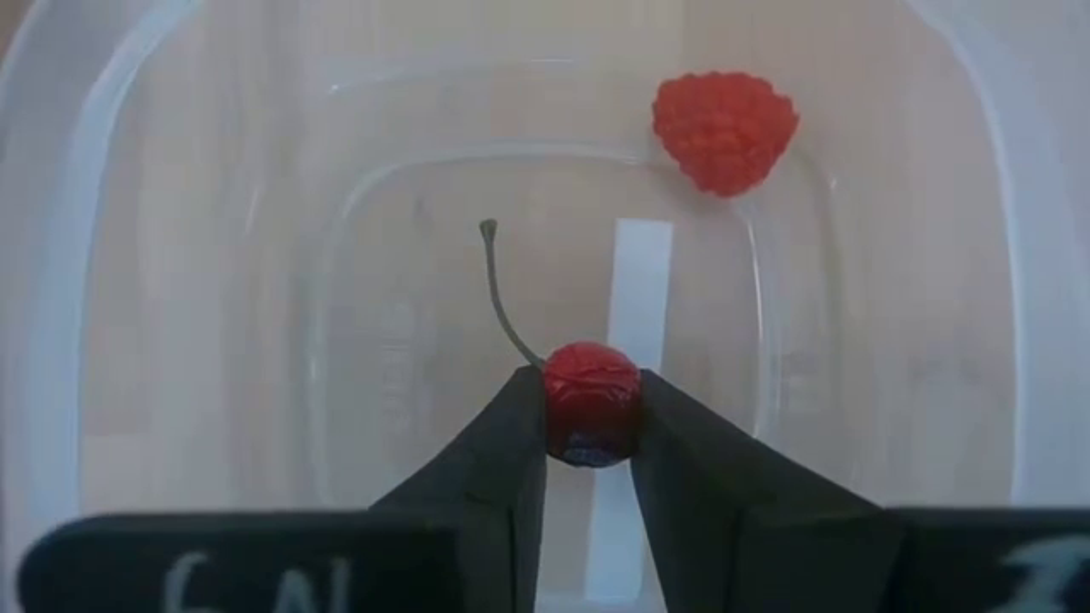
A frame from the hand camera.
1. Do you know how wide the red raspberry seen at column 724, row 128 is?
About 2.6cm, judging by the image.
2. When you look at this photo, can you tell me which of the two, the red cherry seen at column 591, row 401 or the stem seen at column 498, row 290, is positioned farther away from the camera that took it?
The stem sits farther back.
